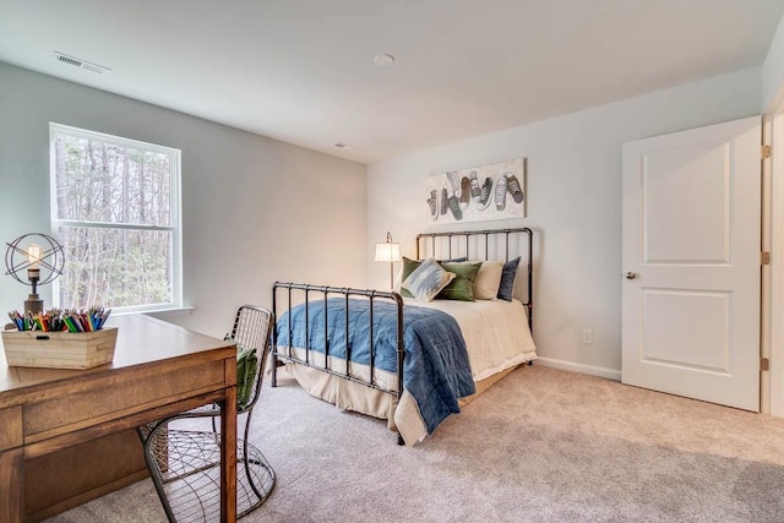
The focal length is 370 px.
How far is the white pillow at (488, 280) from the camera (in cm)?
344.7
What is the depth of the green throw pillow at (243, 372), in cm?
166.6
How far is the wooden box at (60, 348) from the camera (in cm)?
98.4
